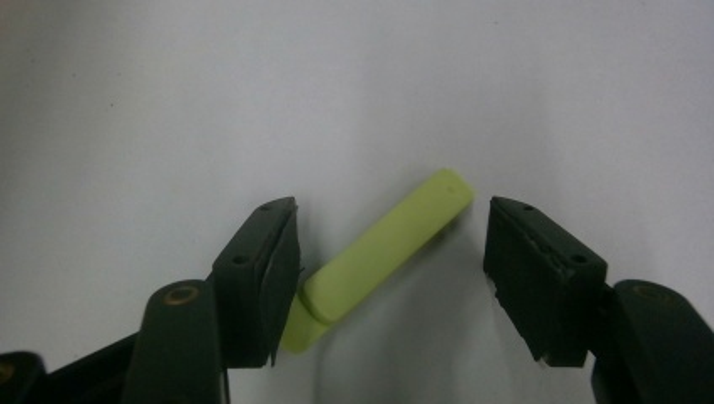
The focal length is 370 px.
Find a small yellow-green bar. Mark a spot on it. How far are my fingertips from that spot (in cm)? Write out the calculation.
Where the fingertips would meet: pixel (388, 226), depth ≈ 11.4 cm
Small yellow-green bar: pixel (388, 248), depth ≈ 10.1 cm
Forward = object depth − fingertip depth = 10.1 − 11.4 = -1.3 cm
Right of the fingertips ≈ -0.1 cm
Down from the fingertips ≈ 0.5 cm
Total distance = √(forward² + right² + down²) = √((-1.3)² + (-0.1)² + 0.5²) = 1.4 cm
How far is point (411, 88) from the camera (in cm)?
12.5
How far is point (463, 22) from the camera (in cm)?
13.4
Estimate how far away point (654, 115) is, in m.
0.12
